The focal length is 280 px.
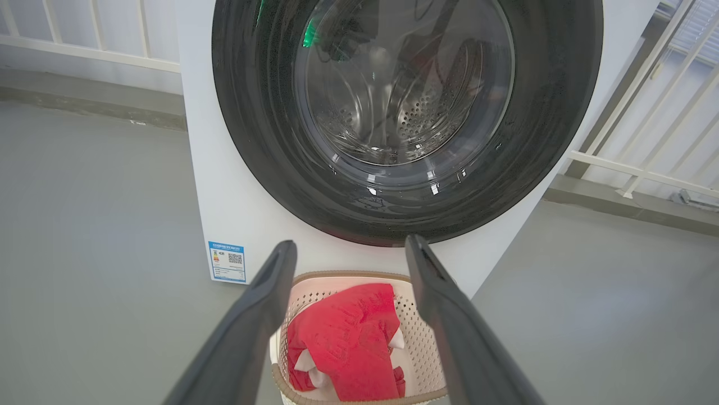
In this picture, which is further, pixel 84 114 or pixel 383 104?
pixel 84 114

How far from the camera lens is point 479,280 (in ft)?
1.88

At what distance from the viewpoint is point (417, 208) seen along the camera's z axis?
0.43m

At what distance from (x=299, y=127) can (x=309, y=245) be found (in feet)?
0.72

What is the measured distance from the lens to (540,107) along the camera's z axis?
348mm

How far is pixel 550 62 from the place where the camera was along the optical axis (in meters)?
0.32

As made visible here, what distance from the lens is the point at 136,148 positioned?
0.80m

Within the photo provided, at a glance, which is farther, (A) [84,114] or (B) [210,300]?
(A) [84,114]

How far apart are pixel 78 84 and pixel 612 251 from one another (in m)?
2.06

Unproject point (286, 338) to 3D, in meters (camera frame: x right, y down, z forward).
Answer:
(-0.114, 0.223, 0.428)

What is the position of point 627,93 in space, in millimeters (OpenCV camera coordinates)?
(1181, -453, 1154)

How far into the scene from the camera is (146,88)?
990mm

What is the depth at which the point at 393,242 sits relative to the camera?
0.45 m

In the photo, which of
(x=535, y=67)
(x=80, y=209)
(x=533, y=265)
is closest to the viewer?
(x=535, y=67)

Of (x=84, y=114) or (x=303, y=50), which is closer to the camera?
(x=303, y=50)

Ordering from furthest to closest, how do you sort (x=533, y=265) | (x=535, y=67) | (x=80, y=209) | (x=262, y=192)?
(x=533, y=265) > (x=80, y=209) > (x=262, y=192) > (x=535, y=67)

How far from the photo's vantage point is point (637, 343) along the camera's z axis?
650 millimetres

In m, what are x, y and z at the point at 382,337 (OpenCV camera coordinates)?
(0.036, 0.215, 0.417)

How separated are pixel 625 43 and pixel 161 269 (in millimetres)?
862

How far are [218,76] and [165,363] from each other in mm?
449

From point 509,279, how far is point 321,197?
0.64 metres

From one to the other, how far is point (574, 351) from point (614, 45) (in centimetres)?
62.2

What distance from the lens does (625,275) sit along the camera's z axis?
2.935ft
